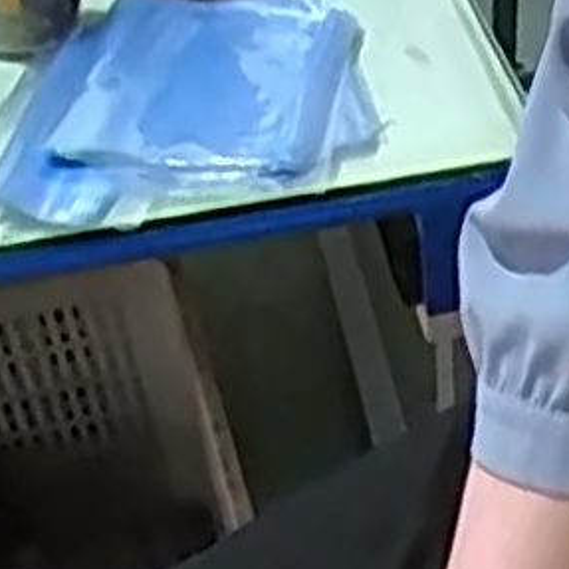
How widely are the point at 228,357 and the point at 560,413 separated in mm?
782

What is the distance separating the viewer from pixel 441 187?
2.257 ft

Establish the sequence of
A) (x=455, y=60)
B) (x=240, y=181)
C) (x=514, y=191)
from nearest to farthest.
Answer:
(x=514, y=191), (x=240, y=181), (x=455, y=60)

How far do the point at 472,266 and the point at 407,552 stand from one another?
11.8 cm

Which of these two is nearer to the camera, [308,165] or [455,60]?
[308,165]

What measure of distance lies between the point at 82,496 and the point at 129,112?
1.875 ft

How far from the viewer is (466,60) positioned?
0.75 m

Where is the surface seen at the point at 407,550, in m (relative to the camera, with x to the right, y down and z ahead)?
(0.050, 0.107, 0.556)

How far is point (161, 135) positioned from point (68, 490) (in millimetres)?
574

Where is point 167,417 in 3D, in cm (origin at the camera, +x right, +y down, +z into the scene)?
(-10.7, 12.2, 126.2)

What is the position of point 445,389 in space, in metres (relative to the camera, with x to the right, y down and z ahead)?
(0.092, 0.060, 0.792)

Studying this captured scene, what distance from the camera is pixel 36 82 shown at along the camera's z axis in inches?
29.69

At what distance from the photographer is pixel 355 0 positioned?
2.663 feet

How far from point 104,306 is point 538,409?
718mm

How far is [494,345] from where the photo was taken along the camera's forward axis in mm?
519

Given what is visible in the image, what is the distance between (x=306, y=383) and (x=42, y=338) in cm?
27.0

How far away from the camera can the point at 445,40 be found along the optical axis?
76.5cm

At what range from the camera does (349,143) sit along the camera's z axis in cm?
69.8

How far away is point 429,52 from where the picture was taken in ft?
2.49

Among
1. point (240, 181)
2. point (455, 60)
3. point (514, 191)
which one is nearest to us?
point (514, 191)

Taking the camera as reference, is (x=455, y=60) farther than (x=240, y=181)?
Yes

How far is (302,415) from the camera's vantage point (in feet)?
4.33
